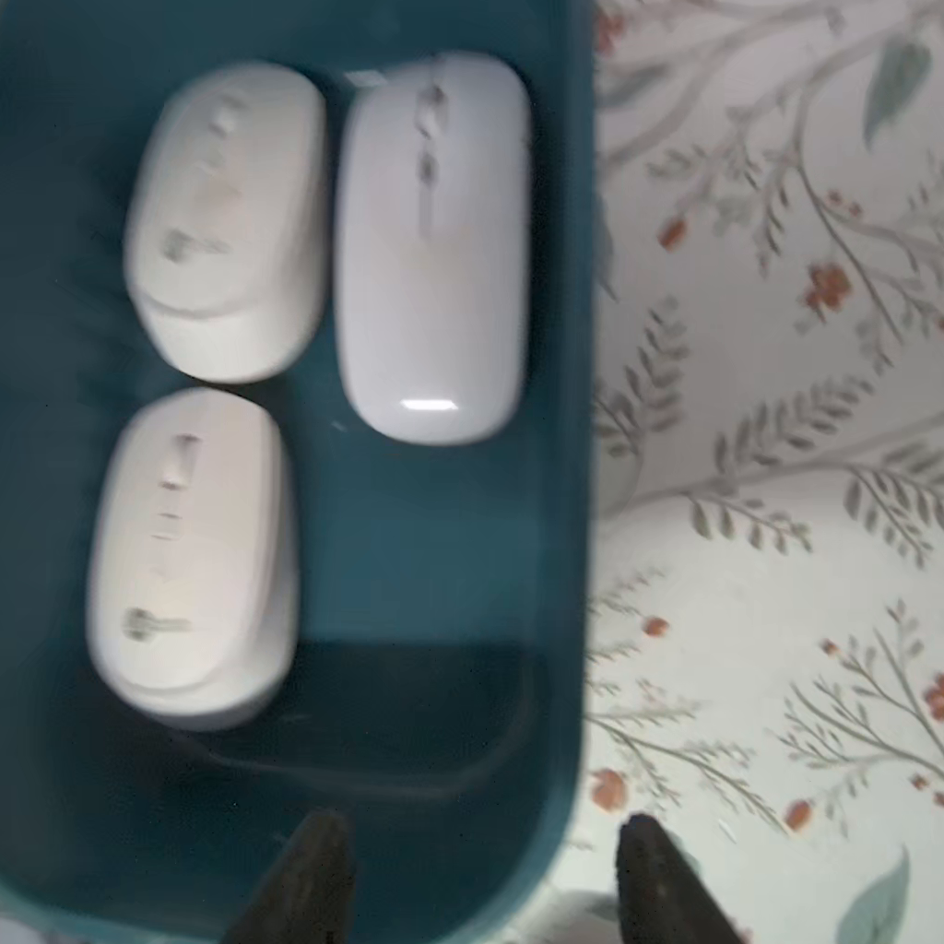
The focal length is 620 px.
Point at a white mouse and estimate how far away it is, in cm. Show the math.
Position in the image: (436, 146)
Edges: (336, 246), (527, 249)
Size in pixels = √((527 - 336)² + (249 - 246)²) = 191 px
True size ≈ 5.5 cm
Depth = focal length · true size / size in pixels = 620 · 5.5 / 191 = 17.9 cm
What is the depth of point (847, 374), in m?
0.183
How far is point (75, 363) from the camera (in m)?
0.196
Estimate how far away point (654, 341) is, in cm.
19.3
